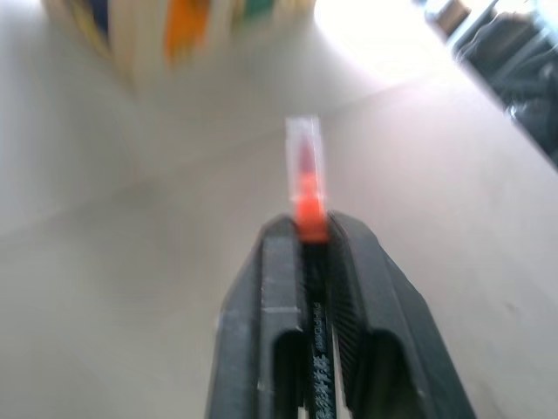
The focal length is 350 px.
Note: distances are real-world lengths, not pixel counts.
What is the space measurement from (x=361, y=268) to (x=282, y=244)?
1.8cm

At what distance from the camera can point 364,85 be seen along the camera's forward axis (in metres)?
0.375

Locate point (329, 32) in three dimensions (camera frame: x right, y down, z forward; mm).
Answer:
(56, -200, 383)

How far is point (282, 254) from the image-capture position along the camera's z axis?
73 mm

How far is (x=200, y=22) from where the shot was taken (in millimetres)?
270

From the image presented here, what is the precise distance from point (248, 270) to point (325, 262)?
0.022 m

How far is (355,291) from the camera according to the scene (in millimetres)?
64

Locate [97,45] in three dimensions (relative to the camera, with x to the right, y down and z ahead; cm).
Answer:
(-14.1, -12.9, 26.5)

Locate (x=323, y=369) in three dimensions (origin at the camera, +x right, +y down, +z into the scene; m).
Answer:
(0.010, 0.034, 0.074)

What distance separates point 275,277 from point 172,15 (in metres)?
0.243

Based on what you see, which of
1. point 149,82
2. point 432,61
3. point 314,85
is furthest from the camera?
point 432,61

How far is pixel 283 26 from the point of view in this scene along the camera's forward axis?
35.6 cm

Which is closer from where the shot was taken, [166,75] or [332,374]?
[332,374]

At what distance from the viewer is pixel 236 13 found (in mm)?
296

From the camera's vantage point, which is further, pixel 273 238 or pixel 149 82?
pixel 149 82

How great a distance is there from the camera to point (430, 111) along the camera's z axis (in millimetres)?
408

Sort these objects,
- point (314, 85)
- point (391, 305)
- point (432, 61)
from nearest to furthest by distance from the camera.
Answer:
point (391, 305), point (314, 85), point (432, 61)

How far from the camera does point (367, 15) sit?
16.90 inches

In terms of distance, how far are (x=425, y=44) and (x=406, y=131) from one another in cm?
17.6

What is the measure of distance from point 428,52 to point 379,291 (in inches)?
19.28

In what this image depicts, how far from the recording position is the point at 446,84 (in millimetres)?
447

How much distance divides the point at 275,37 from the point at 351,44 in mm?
101

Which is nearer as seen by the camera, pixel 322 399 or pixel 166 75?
pixel 322 399
